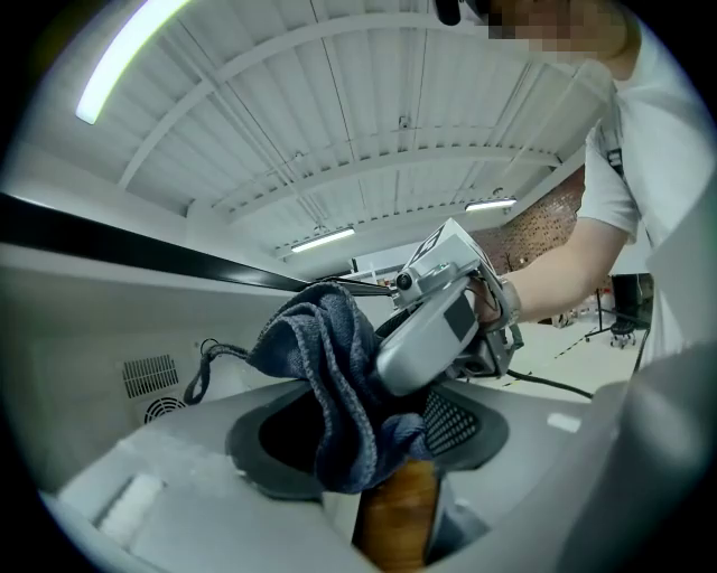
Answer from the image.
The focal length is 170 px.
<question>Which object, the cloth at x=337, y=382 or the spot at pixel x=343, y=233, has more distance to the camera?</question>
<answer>spot at pixel x=343, y=233</answer>
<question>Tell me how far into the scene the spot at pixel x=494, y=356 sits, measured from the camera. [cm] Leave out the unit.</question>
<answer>12</answer>
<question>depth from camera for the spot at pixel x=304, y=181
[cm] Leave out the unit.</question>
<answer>185</answer>
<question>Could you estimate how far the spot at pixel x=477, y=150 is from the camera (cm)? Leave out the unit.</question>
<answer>158</answer>
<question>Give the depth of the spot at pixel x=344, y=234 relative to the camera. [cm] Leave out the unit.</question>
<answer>276</answer>
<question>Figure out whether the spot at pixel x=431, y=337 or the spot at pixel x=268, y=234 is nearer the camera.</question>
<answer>spot at pixel x=431, y=337</answer>
